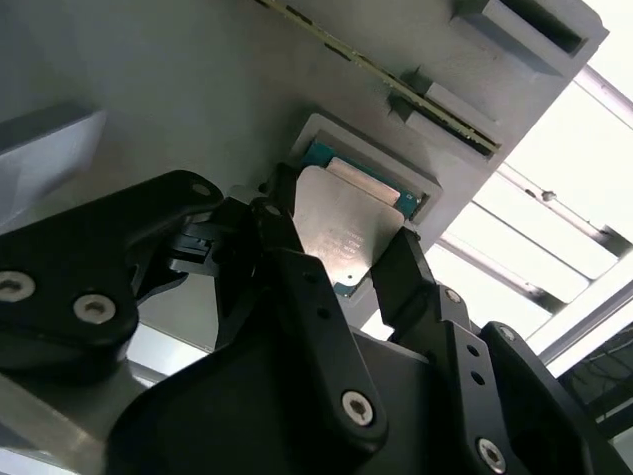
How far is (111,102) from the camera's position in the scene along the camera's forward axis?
14.6cm

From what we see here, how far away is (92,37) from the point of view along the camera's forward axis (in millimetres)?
135

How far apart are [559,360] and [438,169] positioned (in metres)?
0.137

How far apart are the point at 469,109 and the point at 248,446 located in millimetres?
111

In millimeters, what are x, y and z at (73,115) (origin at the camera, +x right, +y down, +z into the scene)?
(-86, -43, 139)

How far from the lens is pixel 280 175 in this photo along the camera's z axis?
135 mm

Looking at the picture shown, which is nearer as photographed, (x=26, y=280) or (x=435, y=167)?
(x=26, y=280)

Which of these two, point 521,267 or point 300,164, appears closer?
point 300,164

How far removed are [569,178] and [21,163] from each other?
0.199 metres

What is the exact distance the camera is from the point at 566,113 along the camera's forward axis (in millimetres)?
151

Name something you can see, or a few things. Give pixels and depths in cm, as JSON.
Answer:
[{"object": "chip", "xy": [348, 231], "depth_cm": 14.3}]

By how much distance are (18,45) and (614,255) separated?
0.850 ft

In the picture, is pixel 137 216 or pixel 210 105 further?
pixel 210 105

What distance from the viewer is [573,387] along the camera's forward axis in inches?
54.55

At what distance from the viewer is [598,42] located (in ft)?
0.370

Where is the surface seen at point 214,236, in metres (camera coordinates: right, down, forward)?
(-0.027, 0.000, 0.106)

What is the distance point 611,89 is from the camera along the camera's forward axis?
0.147 m

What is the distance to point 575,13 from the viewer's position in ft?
0.359
